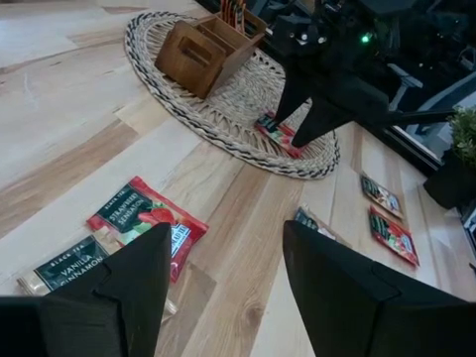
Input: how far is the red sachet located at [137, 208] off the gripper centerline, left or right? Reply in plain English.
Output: That's 2.4 in left.
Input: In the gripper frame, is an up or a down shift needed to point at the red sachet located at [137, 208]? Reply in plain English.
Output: It's down.
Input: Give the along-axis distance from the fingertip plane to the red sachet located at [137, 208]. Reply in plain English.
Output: Approx. 5.4 in.
